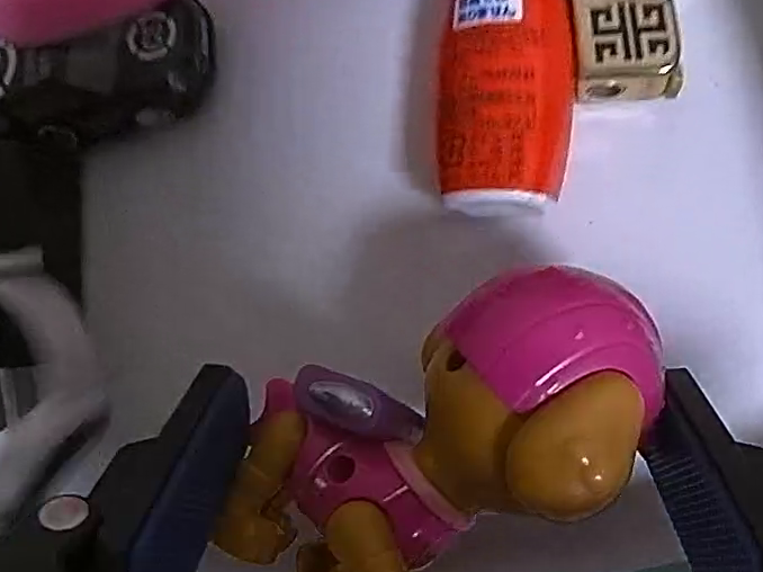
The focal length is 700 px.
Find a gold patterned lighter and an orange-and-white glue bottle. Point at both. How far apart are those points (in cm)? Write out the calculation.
Gold patterned lighter: pixel (626, 25), depth ≈ 12.4 cm
Orange-and-white glue bottle: pixel (508, 41), depth ≈ 12.1 cm
Gap across the image ≈ 2.3 cm
Depth gap = 12.4 - 12.1 = 0.3 cm
Straight-line distance = sqrt(gap across the image^2 + depth gap^2) = sqrt(2.3^2 + 0.3^2) = 2.3 cm
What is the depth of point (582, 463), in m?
0.083
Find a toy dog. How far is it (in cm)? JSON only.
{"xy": [545, 385], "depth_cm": 8.9}
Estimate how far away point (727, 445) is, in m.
0.087
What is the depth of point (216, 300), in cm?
14.3
